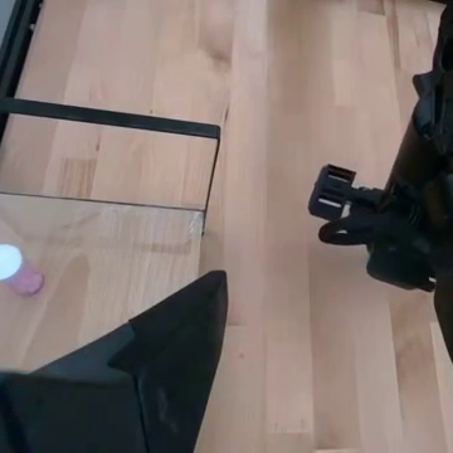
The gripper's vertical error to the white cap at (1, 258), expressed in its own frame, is 2.7 inches down.
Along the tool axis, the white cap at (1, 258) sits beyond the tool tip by 6.5 inches.
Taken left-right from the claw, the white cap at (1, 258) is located 8.4 inches to the left.
